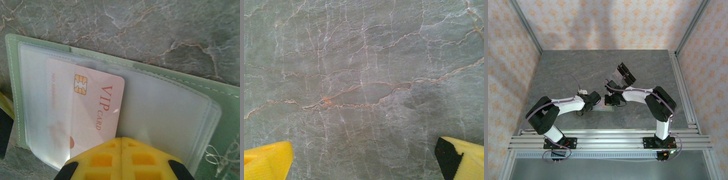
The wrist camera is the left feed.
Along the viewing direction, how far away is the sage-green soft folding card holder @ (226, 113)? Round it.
3 inches

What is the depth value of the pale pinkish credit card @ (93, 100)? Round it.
4 inches

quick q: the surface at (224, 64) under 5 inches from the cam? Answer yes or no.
yes

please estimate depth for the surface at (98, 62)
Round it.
4 inches

